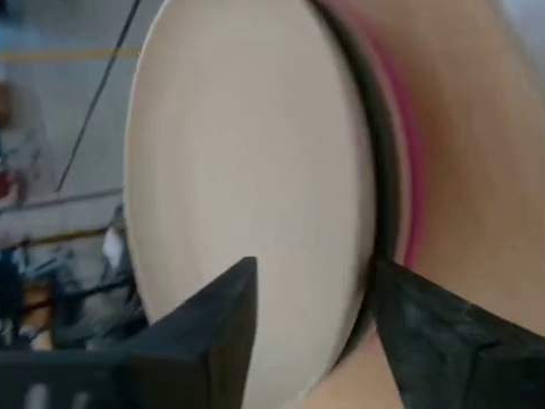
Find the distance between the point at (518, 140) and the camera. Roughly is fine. 11 centimeters
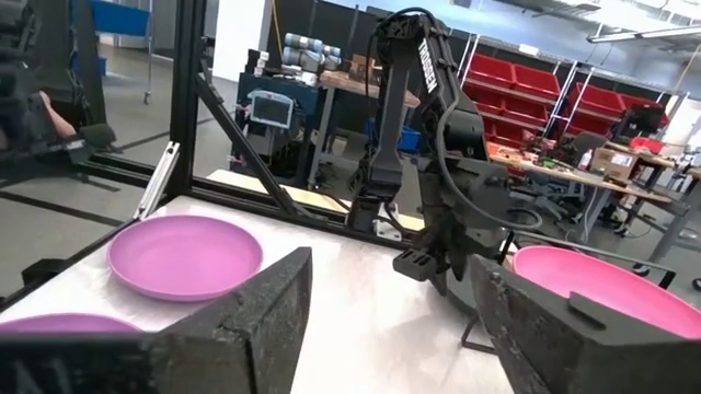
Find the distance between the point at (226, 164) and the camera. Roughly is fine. 290 centimeters
